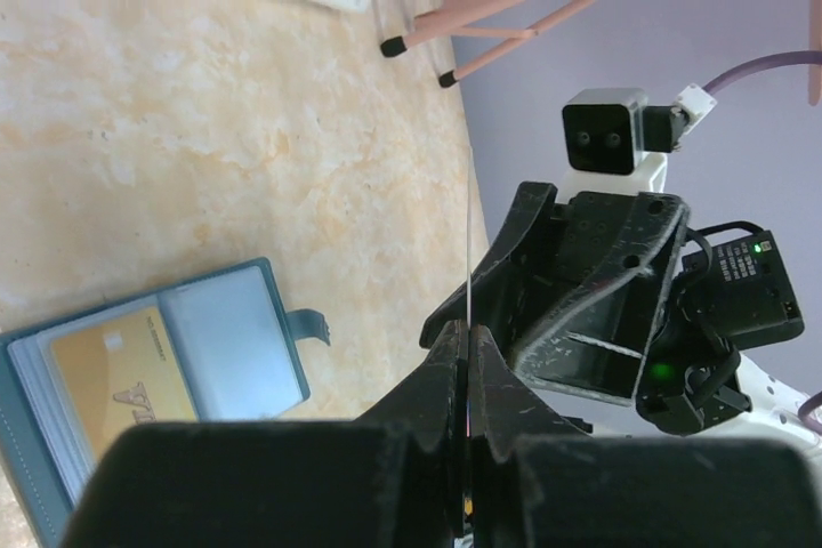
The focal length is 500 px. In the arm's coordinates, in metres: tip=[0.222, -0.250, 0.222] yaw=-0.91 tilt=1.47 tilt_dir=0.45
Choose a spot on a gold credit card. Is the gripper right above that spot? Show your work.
Gold credit card: at (113, 356)
Spot straight below the gripper: (81, 396)
Offset right in the image ≈ 0.007 m
Offset up in the image ≈ 0.021 m
Image right, in the arm's axes = (cos(yaw), sin(yaw)) = (cos(-0.91), sin(-0.91)) = (0.614, -0.790)
Image up, in the arm's axes = (-sin(yaw), cos(yaw)) = (0.790, 0.614)
Move = offset right * image right + offset up * image up = 0.007 * (0.614, -0.790) + 0.021 * (0.790, 0.614) = (0.021, 0.007) m
New position = tip + move = (0.222, -0.250) + (0.021, 0.007) = (0.243, -0.243) m
Length of the move = sqrt(0.021^2 + 0.007^2) = 0.022 m
Lined up (within 0.02 m)? 0.022 >= 0.02, so no
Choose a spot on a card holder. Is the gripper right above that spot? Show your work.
Card holder: at (234, 330)
Spot straight below the gripper: (81, 396)
Offset right in the image ≈ 0.067 m
Offset up in the image ≈ 0.053 m
Image right, in the arm's axes = (cos(yaw), sin(yaw)) = (cos(-0.91), sin(-0.91)) = (0.614, -0.790)
Image up, in the arm's axes = (-sin(yaw), cos(yaw)) = (0.790, 0.614)
Move = offset right * image right + offset up * image up = 0.067 * (0.614, -0.790) + 0.053 * (0.790, 0.614) = (0.083, -0.020) m
New position = tip + move = (0.222, -0.250) + (0.083, -0.020) = (0.305, -0.270) m
Length of the move = sqrt(0.083^2 + (-0.020)^2) = 0.085 m
Lined up (within 0.02 m)? 0.085 >= 0.02, so no
